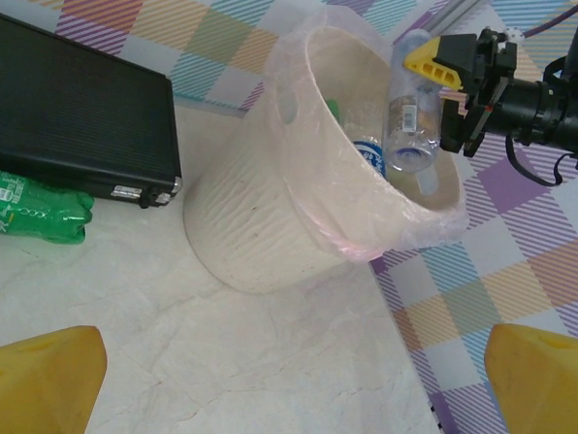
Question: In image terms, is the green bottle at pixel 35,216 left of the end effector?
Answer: yes

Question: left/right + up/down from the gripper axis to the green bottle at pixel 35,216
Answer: 25.3 cm left; 10.4 cm down

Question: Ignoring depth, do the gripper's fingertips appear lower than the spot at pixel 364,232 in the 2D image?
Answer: yes

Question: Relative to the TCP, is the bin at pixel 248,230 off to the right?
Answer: no

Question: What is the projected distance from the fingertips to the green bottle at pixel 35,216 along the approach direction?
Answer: about 26.2 cm

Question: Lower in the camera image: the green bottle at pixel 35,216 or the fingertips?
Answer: the fingertips

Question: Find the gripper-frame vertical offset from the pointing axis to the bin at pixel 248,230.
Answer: 15.3 cm down

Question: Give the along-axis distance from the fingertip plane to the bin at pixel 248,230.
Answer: about 31.9 cm

